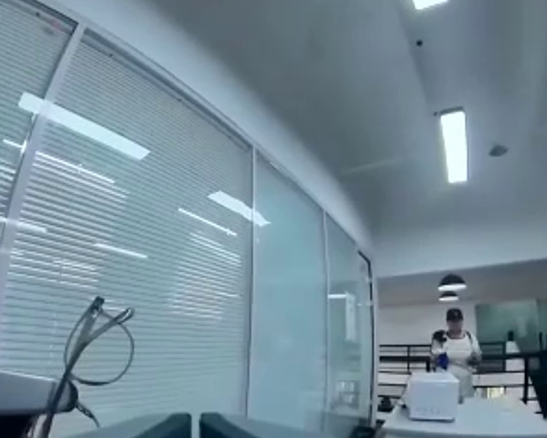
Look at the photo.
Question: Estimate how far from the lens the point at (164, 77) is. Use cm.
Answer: about 116.2cm

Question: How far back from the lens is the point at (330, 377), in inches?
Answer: about 84.2in

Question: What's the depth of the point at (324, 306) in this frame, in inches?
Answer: about 87.4in

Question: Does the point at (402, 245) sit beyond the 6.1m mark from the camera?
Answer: no

